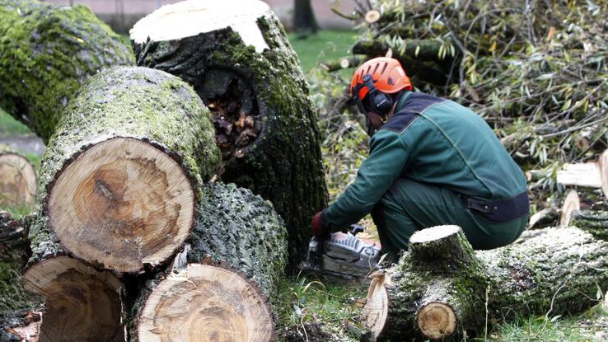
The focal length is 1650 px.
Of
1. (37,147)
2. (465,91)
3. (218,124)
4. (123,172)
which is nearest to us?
(123,172)

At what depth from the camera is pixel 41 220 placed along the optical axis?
8492 millimetres

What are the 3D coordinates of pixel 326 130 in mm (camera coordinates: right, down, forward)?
(233, -415, 16957)

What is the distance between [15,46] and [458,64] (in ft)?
24.1

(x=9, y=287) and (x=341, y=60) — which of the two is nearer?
(x=9, y=287)

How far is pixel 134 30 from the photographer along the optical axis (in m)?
10.7

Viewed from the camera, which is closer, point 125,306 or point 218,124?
point 125,306

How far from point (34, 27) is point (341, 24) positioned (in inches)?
1650

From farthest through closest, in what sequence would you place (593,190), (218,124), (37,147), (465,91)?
1. (37,147)
2. (465,91)
3. (593,190)
4. (218,124)

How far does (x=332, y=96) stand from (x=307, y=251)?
6920 mm

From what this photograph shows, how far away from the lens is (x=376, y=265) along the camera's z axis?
31.5ft

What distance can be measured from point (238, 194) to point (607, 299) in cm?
250

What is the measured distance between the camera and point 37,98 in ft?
37.4

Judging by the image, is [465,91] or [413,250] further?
[465,91]

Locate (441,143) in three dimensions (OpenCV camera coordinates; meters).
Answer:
(0.81, -0.16, 9.74)

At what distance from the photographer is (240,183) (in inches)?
409

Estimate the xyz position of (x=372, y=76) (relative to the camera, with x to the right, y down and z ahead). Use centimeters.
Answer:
(43, -59, 1021)

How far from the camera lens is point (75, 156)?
6.70m

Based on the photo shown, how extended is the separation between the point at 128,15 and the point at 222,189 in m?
42.0

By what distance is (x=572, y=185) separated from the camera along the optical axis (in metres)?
13.5

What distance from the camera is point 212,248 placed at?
8019mm

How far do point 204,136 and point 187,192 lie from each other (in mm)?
1936

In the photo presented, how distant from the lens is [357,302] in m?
9.94
